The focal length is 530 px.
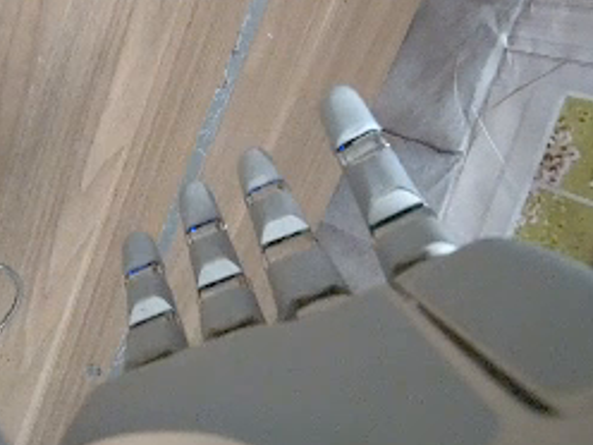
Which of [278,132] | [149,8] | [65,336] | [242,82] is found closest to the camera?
[149,8]

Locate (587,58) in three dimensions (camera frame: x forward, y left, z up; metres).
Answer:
(0.532, -0.240, 0.132)

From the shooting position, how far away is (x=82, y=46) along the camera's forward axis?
0.28 m

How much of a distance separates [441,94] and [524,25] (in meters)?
0.09

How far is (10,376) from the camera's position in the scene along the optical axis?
0.34 metres

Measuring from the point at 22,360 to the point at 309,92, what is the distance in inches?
12.96

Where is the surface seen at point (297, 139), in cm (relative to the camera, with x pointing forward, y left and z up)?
(52.9, 0.4, 7.4)

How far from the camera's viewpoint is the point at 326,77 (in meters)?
0.53

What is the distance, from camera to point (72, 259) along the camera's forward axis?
0.34 metres

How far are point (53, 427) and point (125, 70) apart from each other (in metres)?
0.27

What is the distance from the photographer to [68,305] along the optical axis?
1.168 feet

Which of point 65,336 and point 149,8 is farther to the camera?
point 65,336

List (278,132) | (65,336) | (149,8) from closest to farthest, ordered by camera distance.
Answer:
(149,8) < (65,336) < (278,132)

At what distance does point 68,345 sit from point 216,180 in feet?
0.56

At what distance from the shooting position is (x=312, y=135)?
21.57 inches

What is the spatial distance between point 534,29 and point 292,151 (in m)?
0.24

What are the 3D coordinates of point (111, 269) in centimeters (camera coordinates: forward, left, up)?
(38.2, 14.0, -3.3)

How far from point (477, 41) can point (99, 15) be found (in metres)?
0.42

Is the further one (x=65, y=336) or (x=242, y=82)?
(x=242, y=82)

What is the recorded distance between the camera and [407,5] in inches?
23.80

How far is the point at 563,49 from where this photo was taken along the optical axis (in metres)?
0.54

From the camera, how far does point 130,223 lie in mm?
376
